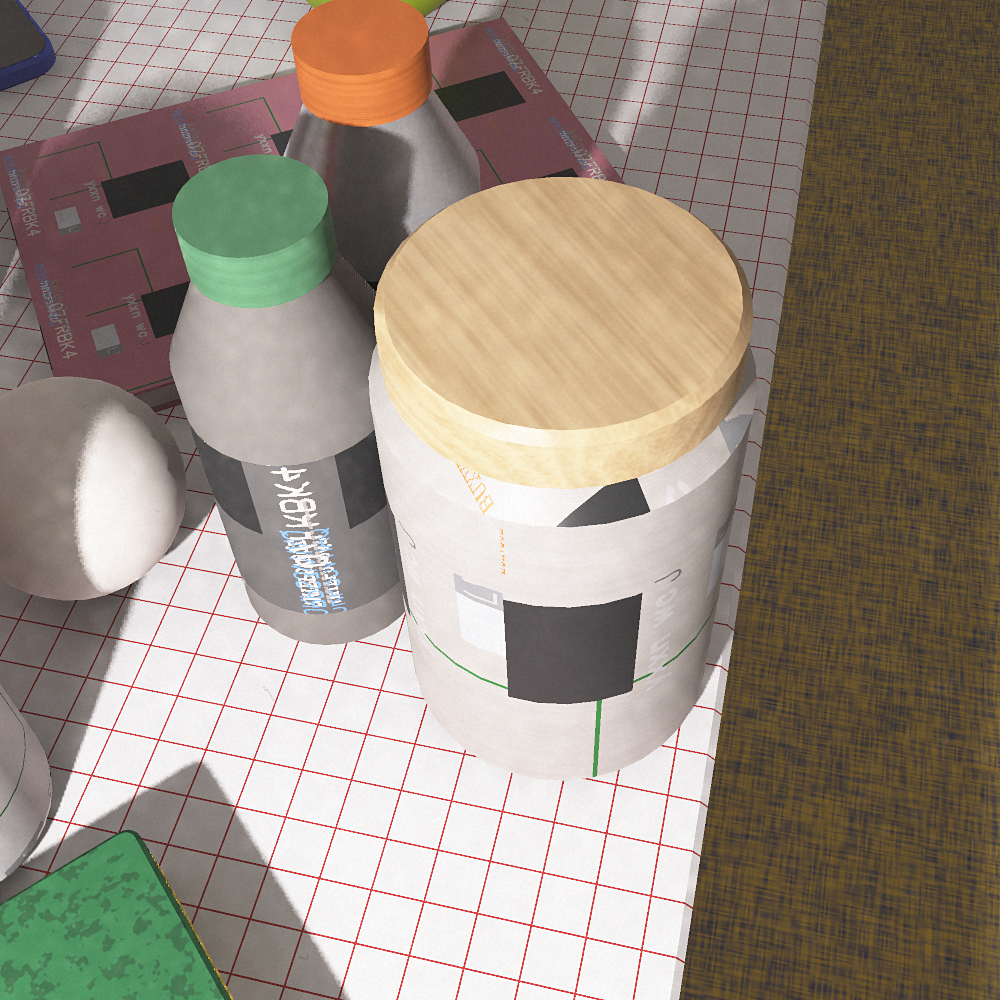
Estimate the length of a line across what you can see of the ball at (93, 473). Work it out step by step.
Real size ≈ 5.4 cm
Endpoints: (93, 379), (93, 597)
Apparent size = 597 - 379 = 218 px
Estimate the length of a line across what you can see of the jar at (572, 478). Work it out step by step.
Real size ≈ 6.7 cm
Endpoints: (383, 478), (740, 478)
Apparent size = 740 - 383 = 357 px
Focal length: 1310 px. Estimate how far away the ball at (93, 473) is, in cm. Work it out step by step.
Distance from the camera = focal length · real size / apparent size = 1310 · 5.4 / 218 = 32.4 cm
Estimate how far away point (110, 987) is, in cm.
26.0
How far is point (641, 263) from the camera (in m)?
0.23
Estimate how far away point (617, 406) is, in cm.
21.4
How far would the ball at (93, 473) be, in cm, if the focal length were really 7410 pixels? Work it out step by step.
Distance from the camera = focal length · real size / apparent size = 7410 · 5.4 / 218 = 183.6 cm
